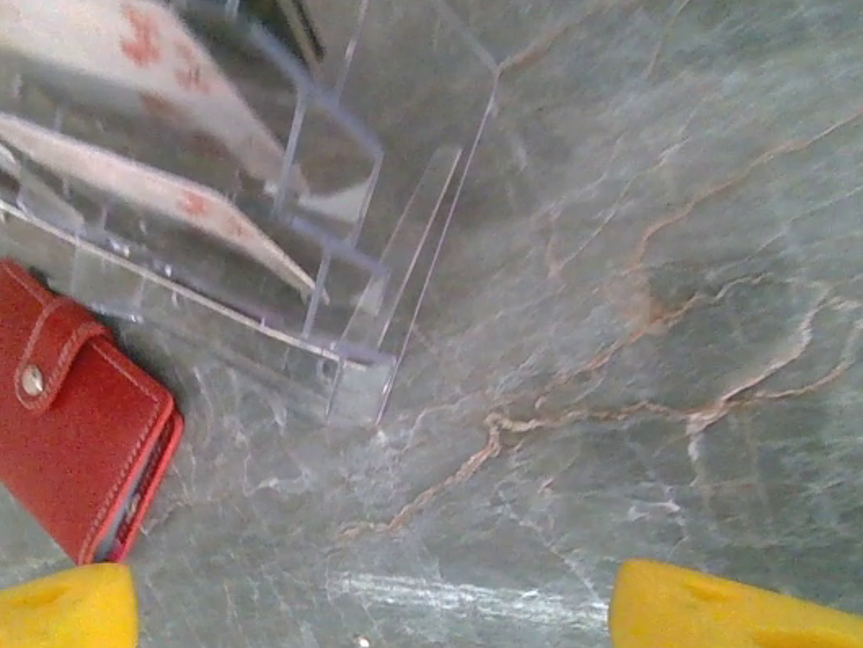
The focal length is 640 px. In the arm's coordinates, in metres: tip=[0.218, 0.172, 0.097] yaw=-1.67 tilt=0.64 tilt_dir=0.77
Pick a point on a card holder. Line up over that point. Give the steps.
Card holder: pixel (53, 407)
Going straight down, the gripper lands at: (528, 469)
Gap right in the image ~ -0.166 m
Gap up in the image ~ 0.007 m
Image right, in the arm's axes = (cos(yaw), sin(yaw)) = (cos(-1.67), sin(-1.67)) = (-0.099, -0.995)
Image up, in the arm's axes = (-sin(yaw), cos(yaw)) = (0.995, -0.099)
Move = gap right * image right + gap up * image up = -0.166 * (-0.099, -0.995) + 0.007 * (0.995, -0.099) = (0.023, 0.164) m
Target = tip + move = (0.218, 0.172) + (0.023, 0.164) = (0.241, 0.336) m
Length of the move = sqrt(0.023**2 + 0.164**2) = 0.166 m
Already lined up (within 0.02 m)? 0.166 >= 0.02, so no
